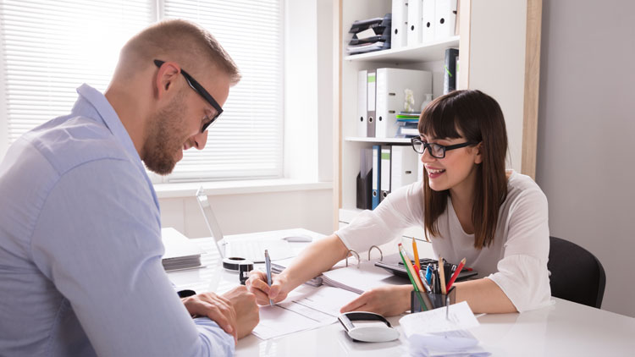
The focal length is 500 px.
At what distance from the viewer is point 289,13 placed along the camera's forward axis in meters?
3.77

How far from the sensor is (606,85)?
82.0 inches

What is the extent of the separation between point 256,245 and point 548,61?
1554 millimetres

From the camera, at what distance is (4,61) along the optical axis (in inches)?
114

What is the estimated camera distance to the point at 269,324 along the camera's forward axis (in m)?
1.10

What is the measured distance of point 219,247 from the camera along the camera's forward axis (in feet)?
5.54

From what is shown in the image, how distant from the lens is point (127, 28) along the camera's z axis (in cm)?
322

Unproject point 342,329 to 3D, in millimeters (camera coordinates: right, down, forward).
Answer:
(53, 322, 1059)

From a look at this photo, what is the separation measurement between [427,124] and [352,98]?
135cm

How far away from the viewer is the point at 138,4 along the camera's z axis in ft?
10.7

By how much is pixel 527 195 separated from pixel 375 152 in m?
1.42

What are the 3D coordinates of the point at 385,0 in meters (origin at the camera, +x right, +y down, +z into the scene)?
(0.39, -1.03, 2.88)

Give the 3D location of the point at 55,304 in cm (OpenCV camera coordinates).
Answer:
(-41, 20, 78)

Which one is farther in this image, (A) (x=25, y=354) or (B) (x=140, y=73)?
(B) (x=140, y=73)

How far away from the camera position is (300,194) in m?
3.56

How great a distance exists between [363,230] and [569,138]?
1198mm

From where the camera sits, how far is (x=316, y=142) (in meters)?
3.55

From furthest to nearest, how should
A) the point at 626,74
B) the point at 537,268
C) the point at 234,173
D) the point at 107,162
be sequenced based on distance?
the point at 234,173
the point at 626,74
the point at 537,268
the point at 107,162

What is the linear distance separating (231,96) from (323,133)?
0.72 metres

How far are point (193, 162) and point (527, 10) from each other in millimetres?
2329

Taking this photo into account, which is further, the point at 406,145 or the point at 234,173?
the point at 234,173

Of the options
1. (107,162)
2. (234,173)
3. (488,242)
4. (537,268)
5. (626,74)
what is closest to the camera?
(107,162)

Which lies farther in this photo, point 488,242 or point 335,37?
point 335,37
